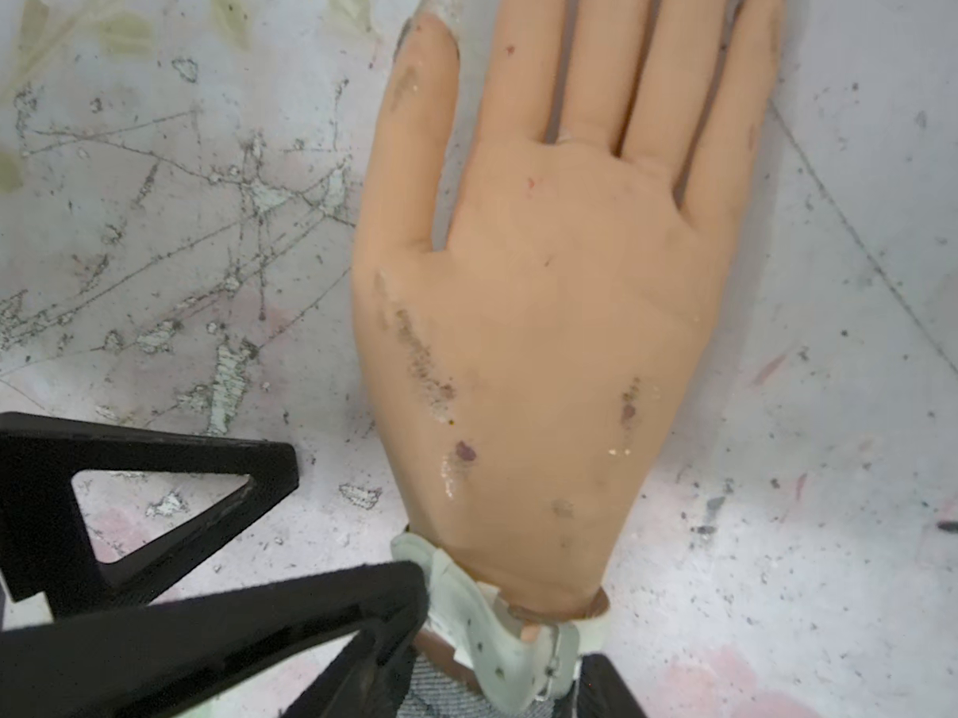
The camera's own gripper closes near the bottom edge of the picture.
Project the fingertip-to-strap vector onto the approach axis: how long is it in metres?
0.012 meters
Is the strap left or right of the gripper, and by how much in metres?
0.010 meters right
